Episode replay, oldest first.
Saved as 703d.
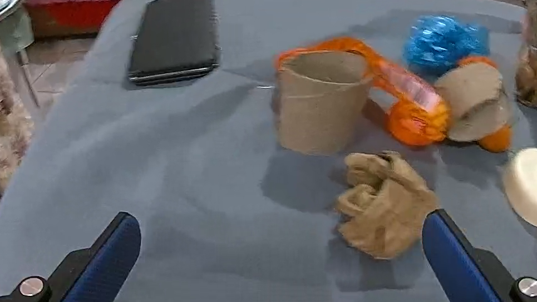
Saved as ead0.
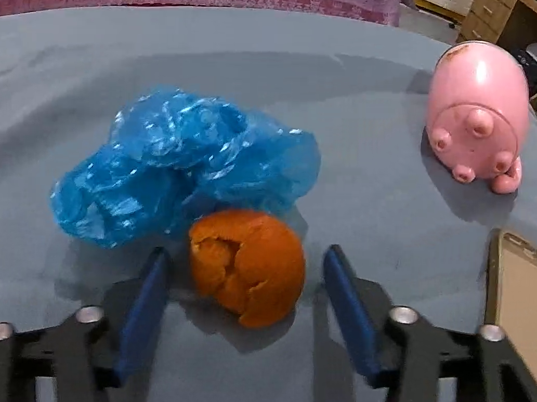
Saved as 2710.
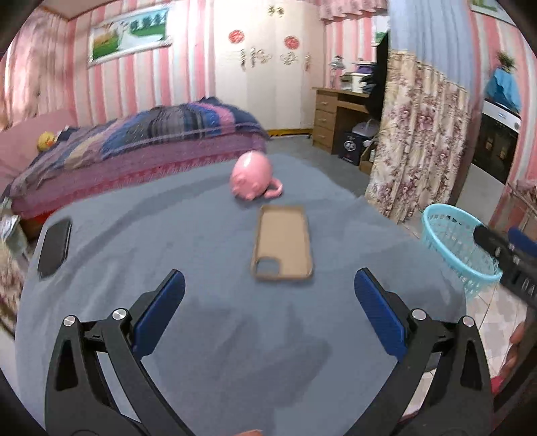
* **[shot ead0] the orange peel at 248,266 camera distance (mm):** 102
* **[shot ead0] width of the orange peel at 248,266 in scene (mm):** 40
